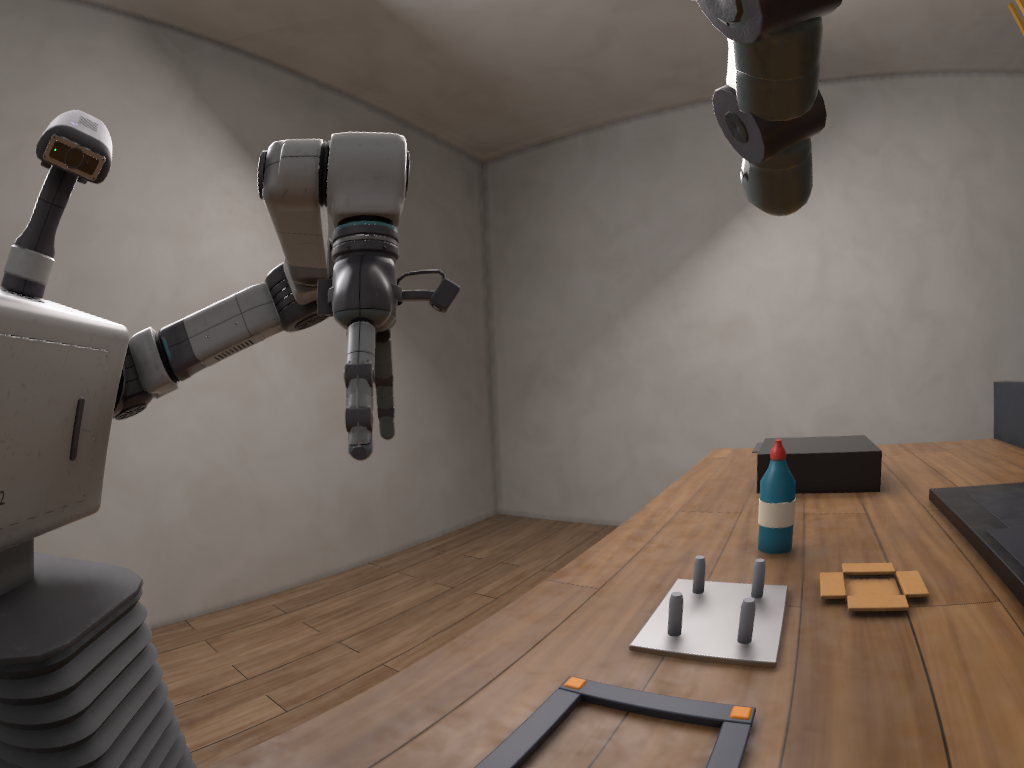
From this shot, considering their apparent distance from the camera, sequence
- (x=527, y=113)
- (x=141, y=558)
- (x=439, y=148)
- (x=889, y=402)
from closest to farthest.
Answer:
(x=141, y=558) < (x=889, y=402) < (x=527, y=113) < (x=439, y=148)

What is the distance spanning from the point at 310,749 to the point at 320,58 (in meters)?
3.10

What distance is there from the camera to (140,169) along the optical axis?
165.0cm

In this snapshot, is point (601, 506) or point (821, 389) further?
point (601, 506)

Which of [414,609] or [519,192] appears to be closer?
[414,609]

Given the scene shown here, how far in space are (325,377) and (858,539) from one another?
2562mm

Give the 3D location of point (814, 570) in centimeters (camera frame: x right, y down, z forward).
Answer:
(44.3, 27.3, 58.2)

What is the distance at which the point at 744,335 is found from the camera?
9.349ft

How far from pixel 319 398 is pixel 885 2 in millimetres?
3913

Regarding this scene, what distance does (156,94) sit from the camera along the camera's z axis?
164.9 centimetres

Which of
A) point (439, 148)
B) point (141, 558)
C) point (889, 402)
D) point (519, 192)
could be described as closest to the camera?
point (141, 558)

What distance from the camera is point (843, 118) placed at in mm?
2356

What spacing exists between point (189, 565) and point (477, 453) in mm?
2304

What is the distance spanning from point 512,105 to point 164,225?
2.38m

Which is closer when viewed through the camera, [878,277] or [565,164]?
[878,277]

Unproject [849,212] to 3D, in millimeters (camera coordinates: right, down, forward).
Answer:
(2116, -1075, 2415)

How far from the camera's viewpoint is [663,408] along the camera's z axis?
316.2 cm

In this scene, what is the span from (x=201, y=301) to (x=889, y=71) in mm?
4341

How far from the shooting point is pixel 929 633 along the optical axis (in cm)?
33.9

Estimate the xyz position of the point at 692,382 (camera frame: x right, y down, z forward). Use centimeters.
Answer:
(118.4, -1.0, 304.9)

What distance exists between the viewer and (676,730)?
314mm

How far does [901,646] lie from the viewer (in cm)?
33.8

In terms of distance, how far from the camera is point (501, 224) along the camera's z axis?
3857 mm
